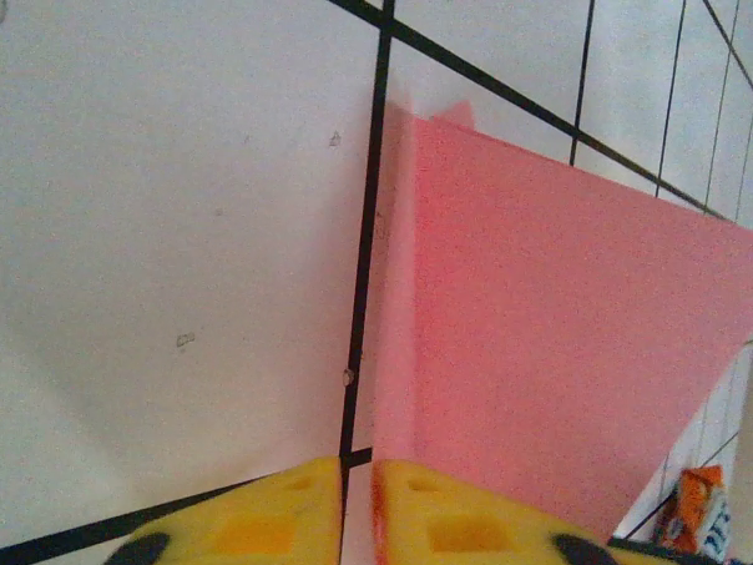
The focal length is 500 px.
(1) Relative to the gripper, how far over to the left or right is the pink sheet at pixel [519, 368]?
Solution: right: 4.2 centimetres
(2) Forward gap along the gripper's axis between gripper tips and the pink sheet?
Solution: 3.9 centimetres
